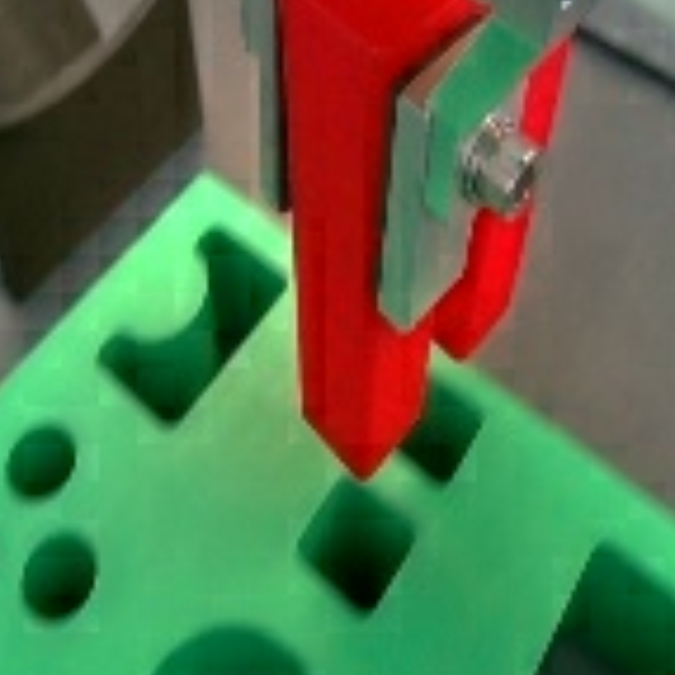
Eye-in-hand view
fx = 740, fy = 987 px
### Quick one: depth of point 427,582? Round it. Spell it out.
eight inches

### Is the gap between the camera and point 672,483 smaller than 6 inches? (Y/N)
N

### Estimate how far from the lens point 446,370 is. Round it. Spell it out.
ten inches

